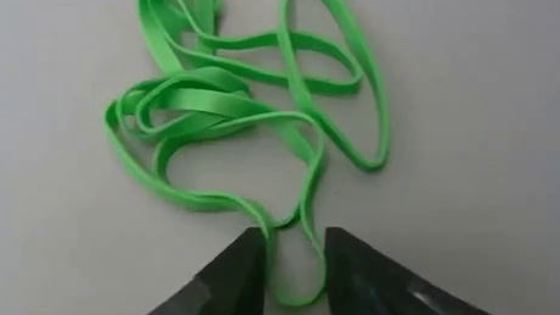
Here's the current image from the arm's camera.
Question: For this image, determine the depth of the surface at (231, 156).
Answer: 119 millimetres

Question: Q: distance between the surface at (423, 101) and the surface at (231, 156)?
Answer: 62 millimetres

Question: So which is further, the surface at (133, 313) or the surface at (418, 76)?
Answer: the surface at (418, 76)

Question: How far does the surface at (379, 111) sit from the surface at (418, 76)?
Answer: 19 millimetres

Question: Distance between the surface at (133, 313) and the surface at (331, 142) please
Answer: 74 millimetres

